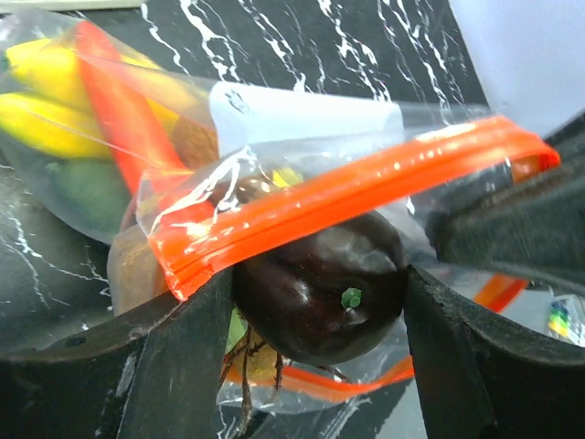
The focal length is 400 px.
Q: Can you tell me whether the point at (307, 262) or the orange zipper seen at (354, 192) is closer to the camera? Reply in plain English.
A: The orange zipper seen at (354, 192), I think.
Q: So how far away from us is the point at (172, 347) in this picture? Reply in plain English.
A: It's about 9.0 centimetres away.
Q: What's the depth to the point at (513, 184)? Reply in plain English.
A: The point at (513, 184) sits about 9.4 centimetres away.
